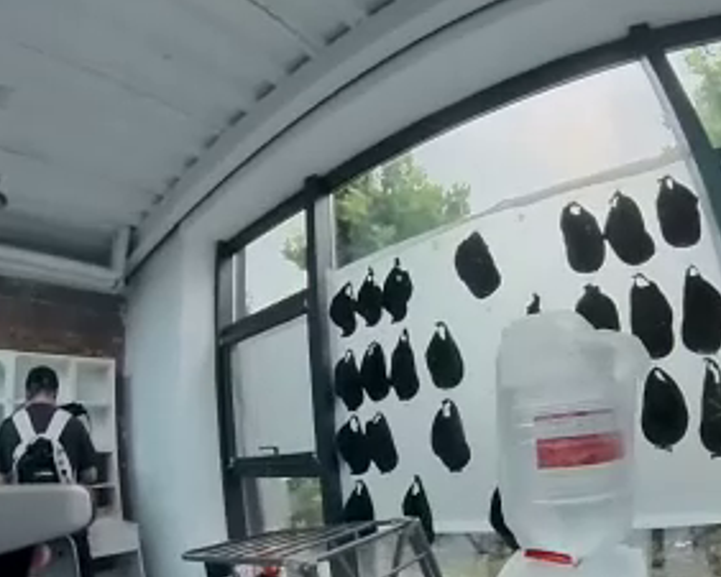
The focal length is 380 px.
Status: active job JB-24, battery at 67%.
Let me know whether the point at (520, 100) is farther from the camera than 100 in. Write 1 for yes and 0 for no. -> 0
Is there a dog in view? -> No, there is no dog in view.
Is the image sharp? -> It isn't very sharp; the picture looks soft and a bit blurry.
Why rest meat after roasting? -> Resting lets the juices settle so the meat stays moist when cut.
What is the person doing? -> The person is standing facing the white shelves, but the exact task isn't clear.
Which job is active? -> The active job is JB-24.
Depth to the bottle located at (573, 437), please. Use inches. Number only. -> 22.4
